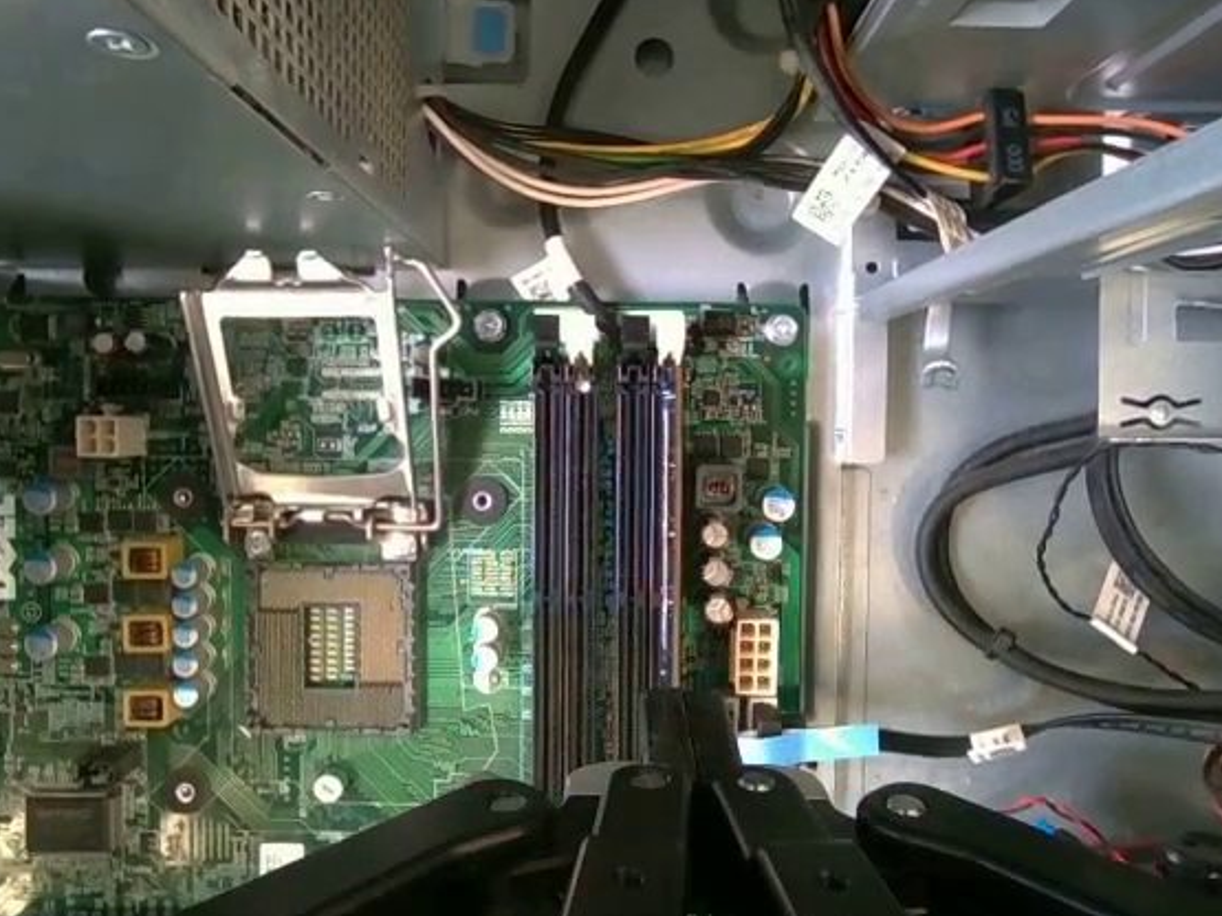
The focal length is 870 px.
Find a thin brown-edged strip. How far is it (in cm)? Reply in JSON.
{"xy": [668, 529], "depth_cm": 20.6}
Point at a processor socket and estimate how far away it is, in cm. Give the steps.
Location: (326, 646)
Edges: (249, 647), (410, 647)
Span in the image = 410 − 249 = 161 px
True span ≈ 4.0 cm
Depth = focal length × true span / span in the image = 870 × 4.0 / 161 = 21.6 cm
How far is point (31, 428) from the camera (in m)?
0.215
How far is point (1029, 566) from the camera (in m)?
0.235
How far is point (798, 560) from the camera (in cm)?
21.9
